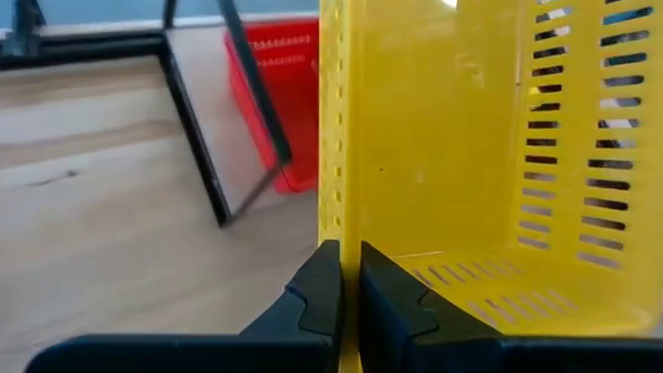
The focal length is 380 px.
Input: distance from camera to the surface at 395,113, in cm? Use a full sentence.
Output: The range from the camera to the surface at 395,113 is 18.2 cm.
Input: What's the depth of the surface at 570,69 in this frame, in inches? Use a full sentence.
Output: The camera sees the surface at 570,69 at a depth of 7.3 in.
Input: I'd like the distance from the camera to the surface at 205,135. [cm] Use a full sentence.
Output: The distance from the camera to the surface at 205,135 is 35.5 cm.
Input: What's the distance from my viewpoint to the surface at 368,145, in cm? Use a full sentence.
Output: The distance between the lens and the surface at 368,145 is 17.9 cm.
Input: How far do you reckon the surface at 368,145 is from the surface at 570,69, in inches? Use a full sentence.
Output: Between the surface at 368,145 and the surface at 570,69, the distance is 4.1 in.
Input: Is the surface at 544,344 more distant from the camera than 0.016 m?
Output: yes
